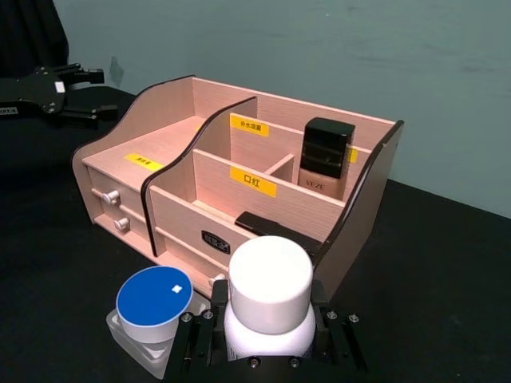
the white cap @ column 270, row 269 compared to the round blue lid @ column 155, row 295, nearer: white cap
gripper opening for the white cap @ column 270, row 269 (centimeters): 3.1
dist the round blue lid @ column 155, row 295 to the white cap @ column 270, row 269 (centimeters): 13.6
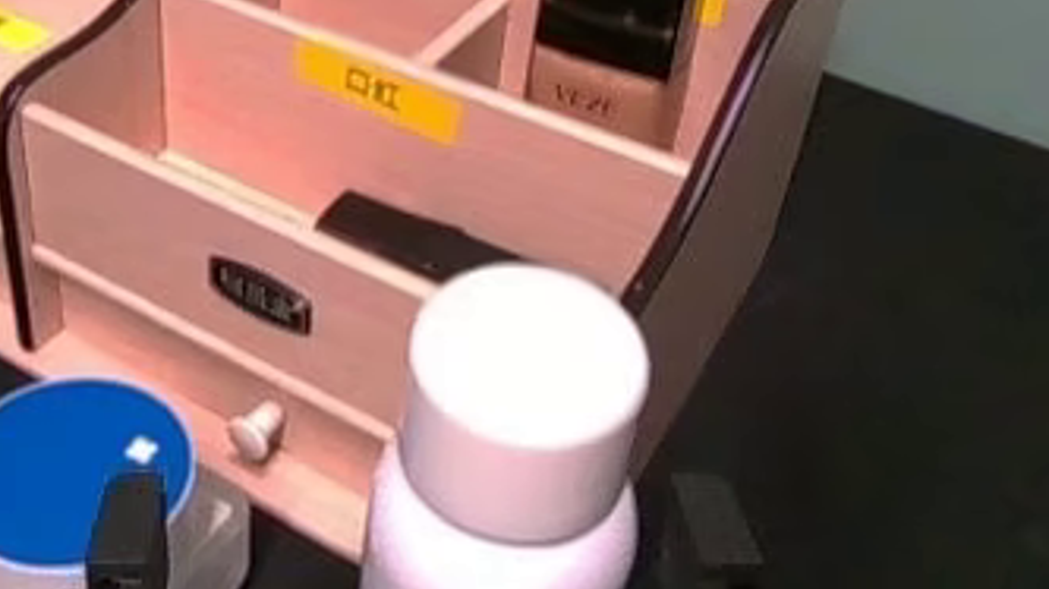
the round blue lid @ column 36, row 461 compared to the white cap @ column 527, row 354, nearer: white cap
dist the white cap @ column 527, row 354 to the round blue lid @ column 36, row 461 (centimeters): 13.8
